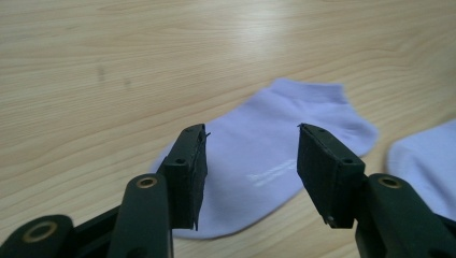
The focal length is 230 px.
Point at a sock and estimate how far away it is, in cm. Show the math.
Location: (254, 182)
Endpoints: (230, 112), (286, 200)
Size in the image = sqrt((286 - 230)**2 + (200 - 112)**2) = 104 px
Actual size ~ 8.1 cm
Depth = focal length * actual size / size in the image = 230 * 8.1 / 104 = 17.9 cm
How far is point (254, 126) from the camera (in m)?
0.188
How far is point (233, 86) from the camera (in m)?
0.214
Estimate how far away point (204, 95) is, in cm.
20.5
